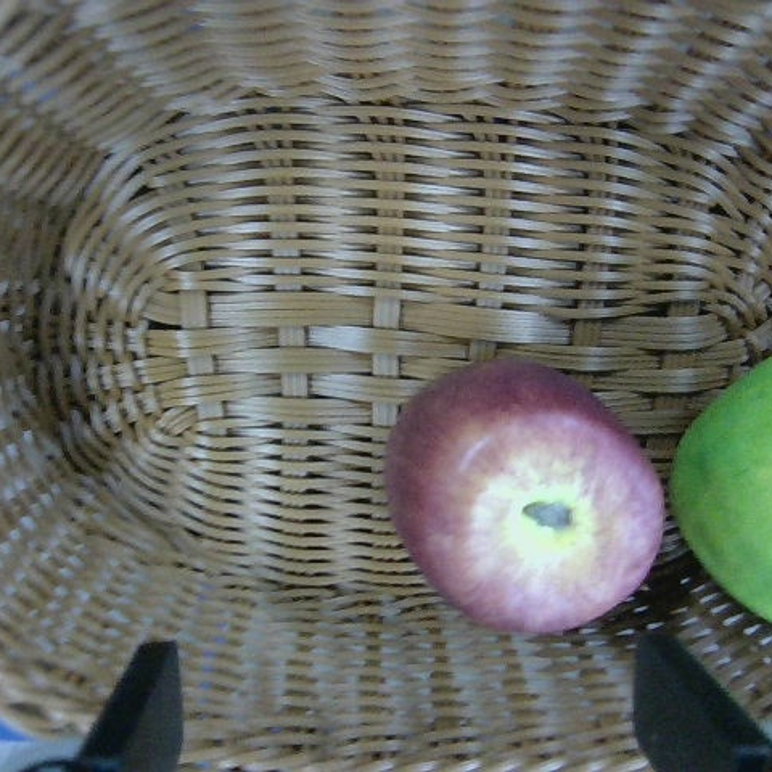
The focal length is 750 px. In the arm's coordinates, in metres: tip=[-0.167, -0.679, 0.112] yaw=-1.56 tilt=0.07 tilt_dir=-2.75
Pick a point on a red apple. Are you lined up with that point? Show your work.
Red apple: at (525, 497)
Spot straight below the gripper: (375, 507)
Offset right in the picture: about 0.032 m
Offset up in the picture: about 0.026 m
Picture right, in the arm's axes = (cos(yaw), sin(yaw)) = (cos(-1.56), sin(-1.56)) = (0.011, -1.000)
Picture up, in the arm's axes = (-sin(yaw), cos(yaw)) = (1.000, 0.011)
Move = offset right * picture right + offset up * picture up = 0.032 * (0.011, -1.000) + 0.026 * (1.000, 0.011) = (0.026, -0.032) m
New position = tip + move = (-0.167, -0.679) + (0.026, -0.032) = (-0.141, -0.711) m
Length of the move = sqrt(0.026^2 + (-0.032)^2) = 0.041 m
Lined up (within 0.02 m)? 0.041 >= 0.02, so no
